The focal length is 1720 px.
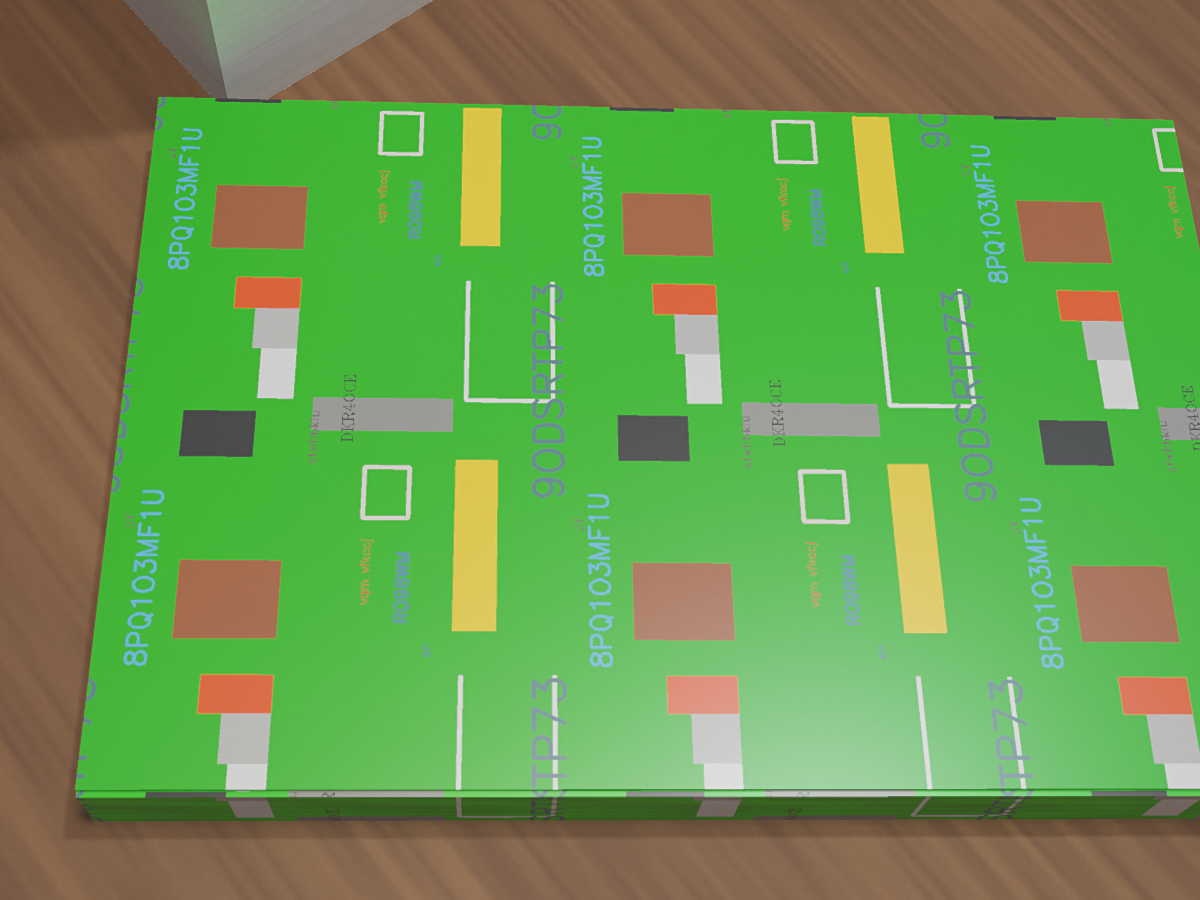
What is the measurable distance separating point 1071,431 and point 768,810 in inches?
3.64

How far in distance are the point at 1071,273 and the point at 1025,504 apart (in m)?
0.05

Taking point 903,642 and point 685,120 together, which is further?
point 685,120

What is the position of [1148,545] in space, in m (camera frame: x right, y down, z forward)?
(0.100, 0.017, 0.315)

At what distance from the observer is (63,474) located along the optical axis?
32.6 centimetres

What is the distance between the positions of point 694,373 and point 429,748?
0.286ft

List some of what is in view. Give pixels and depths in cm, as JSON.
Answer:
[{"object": "book", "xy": [652, 469], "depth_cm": 31.6}]

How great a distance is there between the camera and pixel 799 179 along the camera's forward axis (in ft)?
1.14

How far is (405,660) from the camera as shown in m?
0.30

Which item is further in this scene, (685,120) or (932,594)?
(685,120)

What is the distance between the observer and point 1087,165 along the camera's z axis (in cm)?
35.2

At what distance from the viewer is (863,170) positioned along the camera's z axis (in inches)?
13.72

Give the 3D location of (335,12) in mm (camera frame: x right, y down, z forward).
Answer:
(-56, -92, 362)

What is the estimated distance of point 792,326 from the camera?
331 mm

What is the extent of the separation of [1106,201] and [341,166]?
0.505 ft

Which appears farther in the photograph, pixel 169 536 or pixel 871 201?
pixel 871 201

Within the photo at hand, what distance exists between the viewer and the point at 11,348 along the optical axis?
13.30 inches

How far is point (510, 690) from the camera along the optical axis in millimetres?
295
